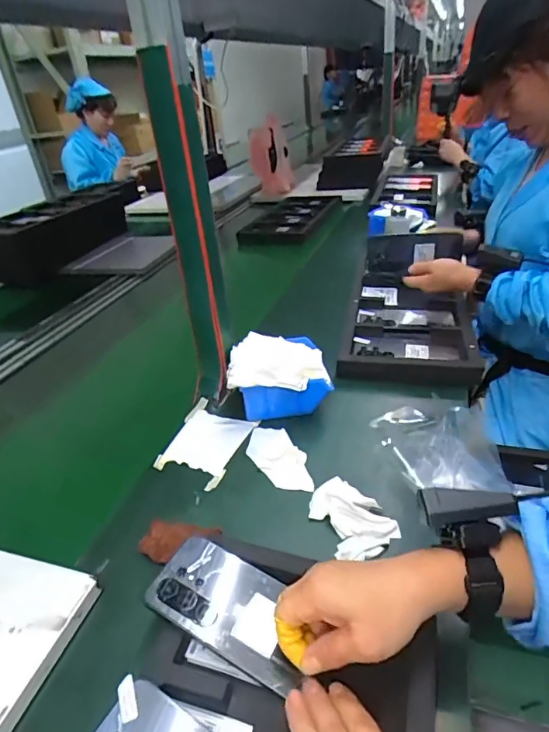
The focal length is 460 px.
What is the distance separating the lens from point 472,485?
21.05 inches

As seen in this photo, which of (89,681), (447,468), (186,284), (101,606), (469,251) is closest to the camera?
(89,681)

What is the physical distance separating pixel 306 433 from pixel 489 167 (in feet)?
4.982

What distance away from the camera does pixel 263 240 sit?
1416 millimetres

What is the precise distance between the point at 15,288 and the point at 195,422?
976 mm

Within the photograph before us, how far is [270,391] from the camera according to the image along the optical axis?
63.1cm

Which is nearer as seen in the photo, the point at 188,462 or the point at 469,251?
the point at 188,462

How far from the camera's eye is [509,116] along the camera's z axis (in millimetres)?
782

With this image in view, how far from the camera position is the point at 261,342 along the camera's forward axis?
27.64 inches

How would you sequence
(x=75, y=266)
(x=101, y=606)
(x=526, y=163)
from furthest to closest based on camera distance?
(x=75, y=266)
(x=526, y=163)
(x=101, y=606)

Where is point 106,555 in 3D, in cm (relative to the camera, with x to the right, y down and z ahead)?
(-17.7, 20.0, 48.6)

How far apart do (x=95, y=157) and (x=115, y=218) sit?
3.531ft

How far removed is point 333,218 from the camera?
165.8 cm

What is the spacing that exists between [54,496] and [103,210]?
0.893 metres

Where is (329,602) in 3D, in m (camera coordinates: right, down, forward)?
(0.040, 0.173, 0.335)

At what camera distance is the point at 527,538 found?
1.101 feet

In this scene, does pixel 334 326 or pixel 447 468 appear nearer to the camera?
pixel 447 468

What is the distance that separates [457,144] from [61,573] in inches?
73.46

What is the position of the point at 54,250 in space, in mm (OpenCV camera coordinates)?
(-641, -338, 1341)

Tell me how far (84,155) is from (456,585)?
8.508 ft

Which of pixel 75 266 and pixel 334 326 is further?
pixel 75 266

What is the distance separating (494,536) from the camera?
1.128 ft

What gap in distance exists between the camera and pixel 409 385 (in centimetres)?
71.7
